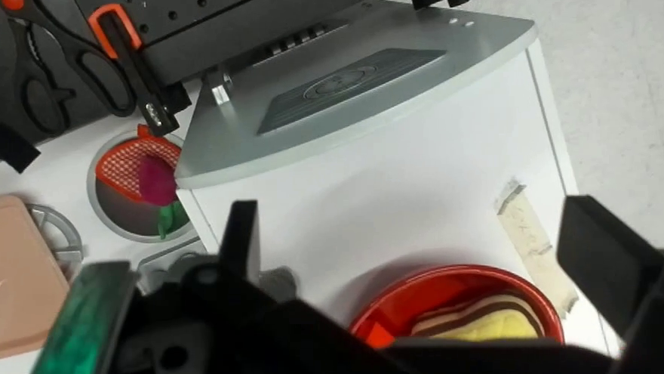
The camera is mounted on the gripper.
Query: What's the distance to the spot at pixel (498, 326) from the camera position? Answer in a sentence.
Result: The estimated depth of the spot at pixel (498, 326) from the camera is 37 centimeters.
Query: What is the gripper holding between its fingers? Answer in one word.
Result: Nothing
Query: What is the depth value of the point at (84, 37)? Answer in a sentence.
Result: The camera is separated from the point at (84, 37) by 44 centimeters.
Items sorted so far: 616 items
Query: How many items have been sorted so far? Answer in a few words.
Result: 616 items
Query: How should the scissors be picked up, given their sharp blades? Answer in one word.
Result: Carefully
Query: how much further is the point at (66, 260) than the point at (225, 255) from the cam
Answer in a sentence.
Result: The distance from the camera to the point at (66, 260) minus the distance to the point at (225, 255) comes out to 64 centimeters.
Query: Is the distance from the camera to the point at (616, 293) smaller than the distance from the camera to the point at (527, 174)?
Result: Yes
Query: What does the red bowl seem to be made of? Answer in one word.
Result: Plastic
